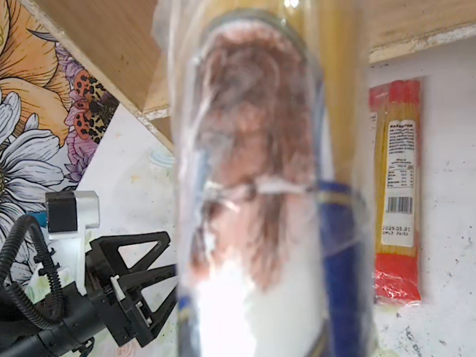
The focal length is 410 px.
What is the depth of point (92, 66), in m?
0.400
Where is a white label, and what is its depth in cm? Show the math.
Position in the image: (400, 133)
Opposite edges: (397, 246), (401, 120)
Size in pixels = √((401 − 397)² + (246 − 120)²) = 126 px
True size ≈ 15.8 cm
Depth = focal length × true size / size in pixels = 410 × 15.8 / 126 = 51.4 cm
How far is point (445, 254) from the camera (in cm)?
45.9
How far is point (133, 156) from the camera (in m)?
0.791
